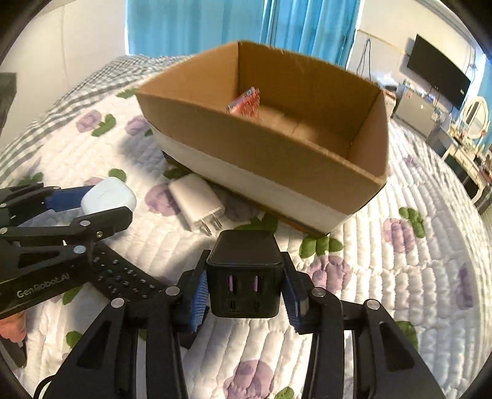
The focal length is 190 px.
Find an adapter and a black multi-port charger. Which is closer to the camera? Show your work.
Adapter: pixel (196, 203), depth ≈ 17.3 cm
Black multi-port charger: pixel (244, 276), depth ≈ 9.1 cm
Depths: 9.1 < 17.3
Answer: black multi-port charger
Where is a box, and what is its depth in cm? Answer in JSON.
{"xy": [276, 160], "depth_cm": 11.5}
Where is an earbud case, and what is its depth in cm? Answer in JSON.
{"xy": [107, 198], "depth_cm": 12.6}
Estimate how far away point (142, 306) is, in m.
0.065
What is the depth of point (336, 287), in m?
0.141
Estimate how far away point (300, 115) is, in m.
0.264
